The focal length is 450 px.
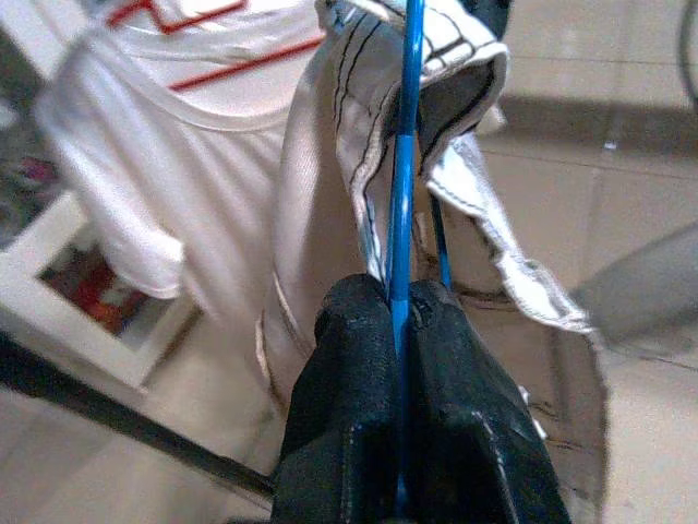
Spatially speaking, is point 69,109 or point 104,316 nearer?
point 69,109

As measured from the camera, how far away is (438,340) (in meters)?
0.072

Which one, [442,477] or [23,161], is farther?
[23,161]

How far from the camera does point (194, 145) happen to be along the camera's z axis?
44.3 centimetres

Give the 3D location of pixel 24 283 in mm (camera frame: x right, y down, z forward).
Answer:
(-527, 33, 708)

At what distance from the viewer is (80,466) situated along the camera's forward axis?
922 mm

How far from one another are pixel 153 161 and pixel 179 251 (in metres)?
0.116

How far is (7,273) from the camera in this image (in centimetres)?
68.2

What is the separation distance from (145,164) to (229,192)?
0.089 metres

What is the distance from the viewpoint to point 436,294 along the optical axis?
8.6 cm

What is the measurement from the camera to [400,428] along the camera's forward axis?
69 mm

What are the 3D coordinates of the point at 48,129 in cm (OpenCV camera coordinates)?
(-27.1, -11.9, 39.3)

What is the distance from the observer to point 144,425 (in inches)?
16.18

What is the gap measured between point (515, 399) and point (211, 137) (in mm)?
437

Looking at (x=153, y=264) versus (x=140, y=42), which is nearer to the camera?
(x=140, y=42)

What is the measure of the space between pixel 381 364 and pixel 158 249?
1.590ft

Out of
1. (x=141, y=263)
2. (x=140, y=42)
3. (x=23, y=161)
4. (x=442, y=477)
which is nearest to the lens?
(x=442, y=477)

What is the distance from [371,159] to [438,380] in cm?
5.7

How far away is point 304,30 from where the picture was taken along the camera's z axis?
407 millimetres

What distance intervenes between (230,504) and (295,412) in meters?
0.926

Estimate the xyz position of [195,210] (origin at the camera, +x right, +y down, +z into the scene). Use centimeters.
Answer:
(-17.4, -5.9, 49.2)

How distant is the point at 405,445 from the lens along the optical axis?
6.9 cm

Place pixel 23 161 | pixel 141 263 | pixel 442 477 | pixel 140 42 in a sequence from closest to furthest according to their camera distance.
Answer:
1. pixel 442 477
2. pixel 140 42
3. pixel 141 263
4. pixel 23 161
